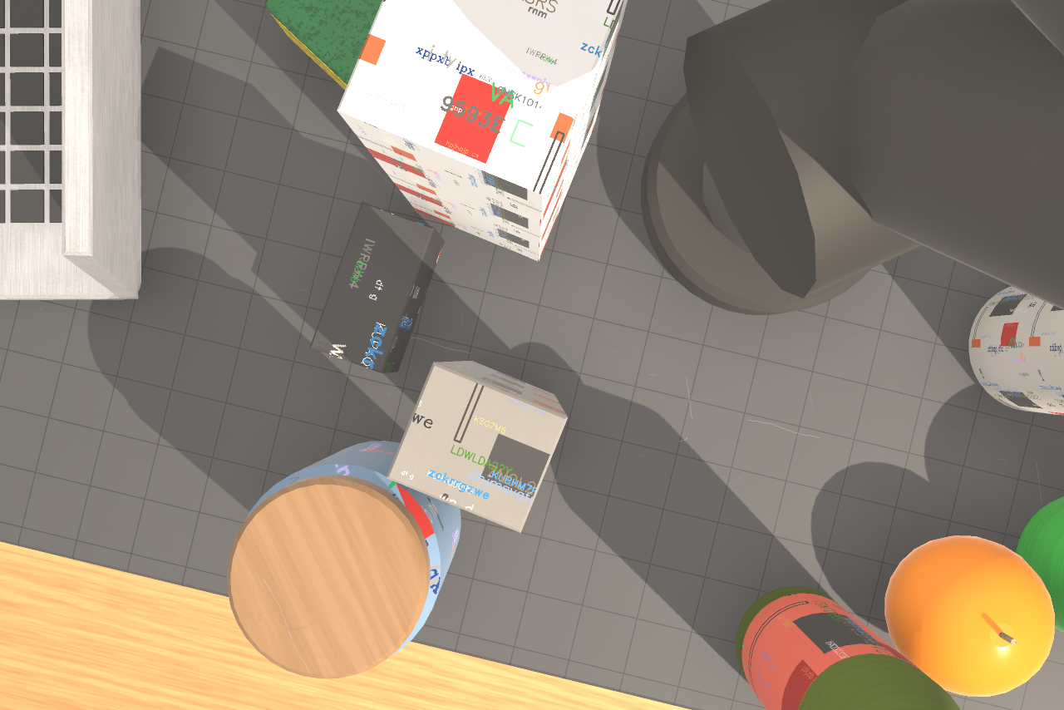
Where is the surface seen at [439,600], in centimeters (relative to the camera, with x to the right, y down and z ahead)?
(-4.6, 12.2, 47.9)

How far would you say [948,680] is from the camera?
426 millimetres

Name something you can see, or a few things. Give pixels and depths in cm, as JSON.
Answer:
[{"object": "jar", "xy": [340, 564], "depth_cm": 34.9}]

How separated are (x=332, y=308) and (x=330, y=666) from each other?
0.156 m

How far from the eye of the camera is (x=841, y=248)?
280 mm

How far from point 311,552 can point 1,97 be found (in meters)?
0.290

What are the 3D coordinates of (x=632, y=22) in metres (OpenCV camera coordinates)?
(0.050, -0.166, 0.480)

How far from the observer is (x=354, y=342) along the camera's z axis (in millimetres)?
428

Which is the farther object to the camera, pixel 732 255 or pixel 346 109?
pixel 732 255

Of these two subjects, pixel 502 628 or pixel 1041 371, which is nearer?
pixel 1041 371

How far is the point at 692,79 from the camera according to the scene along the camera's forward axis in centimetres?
32.1

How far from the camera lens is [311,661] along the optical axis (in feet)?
1.145

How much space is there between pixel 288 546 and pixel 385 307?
0.122 metres

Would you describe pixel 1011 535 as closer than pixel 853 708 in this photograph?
No

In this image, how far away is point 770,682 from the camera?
0.410m

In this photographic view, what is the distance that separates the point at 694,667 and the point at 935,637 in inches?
4.58

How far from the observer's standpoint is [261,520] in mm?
349

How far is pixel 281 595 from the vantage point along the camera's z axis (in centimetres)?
34.9
